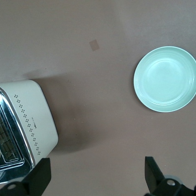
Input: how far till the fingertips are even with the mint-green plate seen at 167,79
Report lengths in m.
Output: 0.344 m along the approach axis.
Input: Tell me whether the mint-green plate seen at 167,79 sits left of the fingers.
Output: nope
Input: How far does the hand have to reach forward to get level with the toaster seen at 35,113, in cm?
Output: Still 28.3 cm.
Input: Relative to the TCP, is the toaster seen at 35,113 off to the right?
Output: nope
